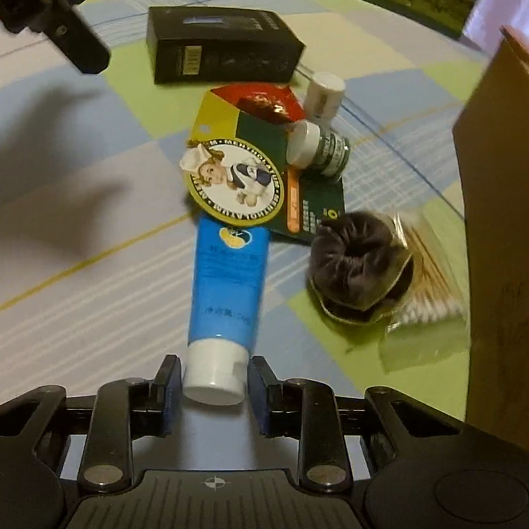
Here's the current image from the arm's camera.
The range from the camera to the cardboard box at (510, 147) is 7.6 inches.
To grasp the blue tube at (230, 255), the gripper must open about 1.2 inches.
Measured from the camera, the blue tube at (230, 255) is 7.4 inches away.
